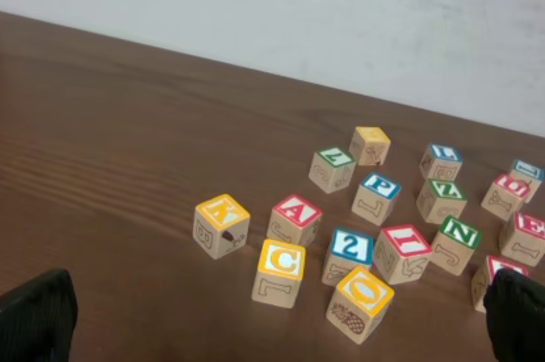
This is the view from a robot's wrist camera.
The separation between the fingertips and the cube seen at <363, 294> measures 19.5 centimetres.
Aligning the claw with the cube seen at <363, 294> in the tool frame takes 5.5 centimetres to the right and 13.3 centimetres down.
